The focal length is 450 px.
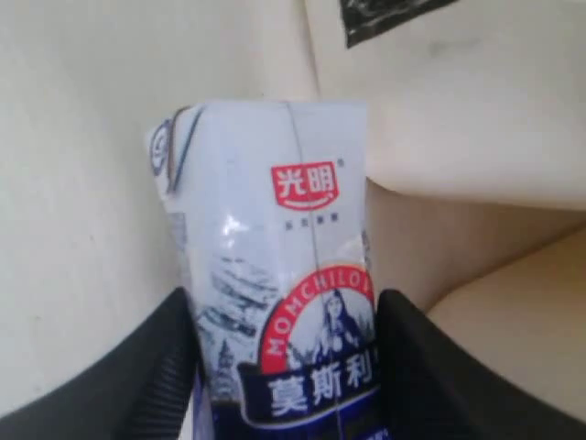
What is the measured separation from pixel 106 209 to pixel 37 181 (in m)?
0.020

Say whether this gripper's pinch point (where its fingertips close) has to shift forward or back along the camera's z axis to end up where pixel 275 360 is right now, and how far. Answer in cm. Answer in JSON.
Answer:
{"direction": "back", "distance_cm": 2.0}

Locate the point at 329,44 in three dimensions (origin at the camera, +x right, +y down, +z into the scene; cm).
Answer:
(1.2, -5.0, 14.6)

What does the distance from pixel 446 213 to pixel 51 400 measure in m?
0.170

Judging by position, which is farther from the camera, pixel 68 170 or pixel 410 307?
pixel 68 170

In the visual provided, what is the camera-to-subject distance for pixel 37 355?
13.1 cm

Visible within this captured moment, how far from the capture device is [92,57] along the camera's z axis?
0.450 ft

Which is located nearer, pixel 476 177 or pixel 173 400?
pixel 173 400

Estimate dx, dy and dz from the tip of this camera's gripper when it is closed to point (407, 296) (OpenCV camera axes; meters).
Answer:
(0.049, 0.008, 0.070)

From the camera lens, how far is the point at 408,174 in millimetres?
145

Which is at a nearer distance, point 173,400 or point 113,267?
point 173,400

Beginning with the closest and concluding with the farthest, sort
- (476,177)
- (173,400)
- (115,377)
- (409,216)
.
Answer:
(115,377) → (173,400) → (476,177) → (409,216)

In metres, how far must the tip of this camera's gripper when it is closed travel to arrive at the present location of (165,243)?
0.052

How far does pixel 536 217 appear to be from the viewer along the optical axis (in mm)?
223

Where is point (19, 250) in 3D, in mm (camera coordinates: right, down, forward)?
(-77, 14, 129)

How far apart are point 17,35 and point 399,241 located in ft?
0.494

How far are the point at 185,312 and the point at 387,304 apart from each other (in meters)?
0.047

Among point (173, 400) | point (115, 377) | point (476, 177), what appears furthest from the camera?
point (476, 177)

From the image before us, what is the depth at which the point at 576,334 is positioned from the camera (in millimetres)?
126

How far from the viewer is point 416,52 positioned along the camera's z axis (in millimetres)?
111

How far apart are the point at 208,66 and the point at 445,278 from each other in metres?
0.132

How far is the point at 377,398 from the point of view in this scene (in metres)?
0.108

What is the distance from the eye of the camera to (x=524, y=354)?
0.134 metres

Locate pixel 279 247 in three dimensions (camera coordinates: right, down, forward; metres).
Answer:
(-0.003, 0.011, 0.102)

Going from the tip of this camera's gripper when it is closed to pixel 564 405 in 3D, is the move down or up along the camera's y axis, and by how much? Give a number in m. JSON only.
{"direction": "down", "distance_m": 0.021}

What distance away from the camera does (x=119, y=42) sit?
14.1cm

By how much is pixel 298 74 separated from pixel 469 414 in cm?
13.1
